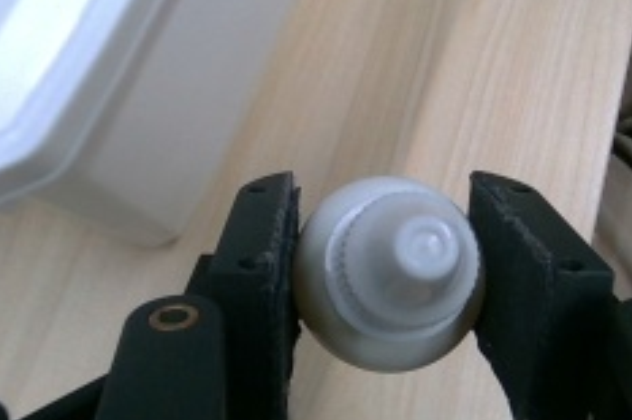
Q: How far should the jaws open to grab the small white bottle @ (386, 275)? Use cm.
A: 2.9 cm
